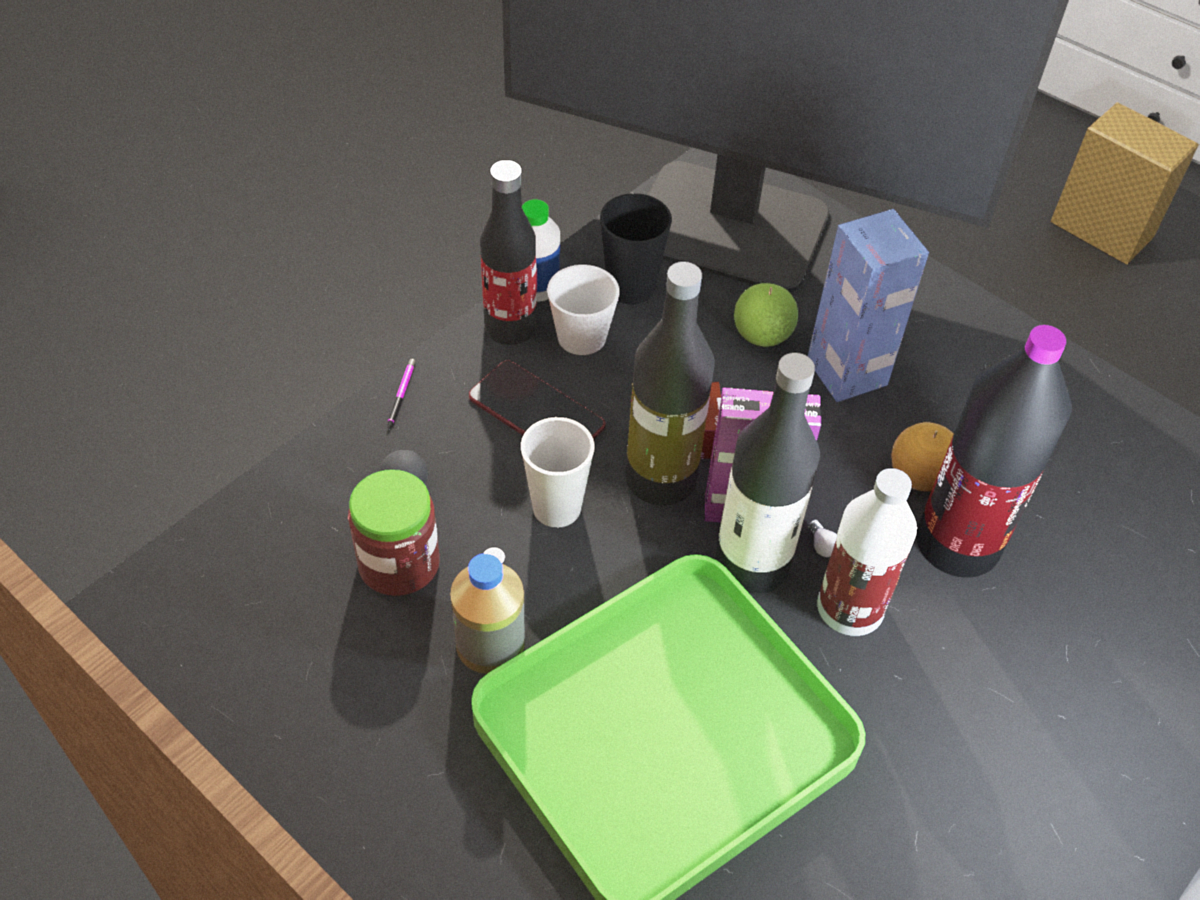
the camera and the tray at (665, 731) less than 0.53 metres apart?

No.

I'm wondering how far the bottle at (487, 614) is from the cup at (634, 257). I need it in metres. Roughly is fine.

I'd say 0.5 metres.

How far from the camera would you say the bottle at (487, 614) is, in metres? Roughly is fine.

It's roughly 1.2 metres from the lens.

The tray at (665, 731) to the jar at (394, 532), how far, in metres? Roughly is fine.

It's about 0.3 metres.

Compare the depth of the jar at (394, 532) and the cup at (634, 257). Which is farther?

The cup is deeper.

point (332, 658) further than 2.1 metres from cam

No.

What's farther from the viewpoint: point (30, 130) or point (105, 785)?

Point (30, 130).

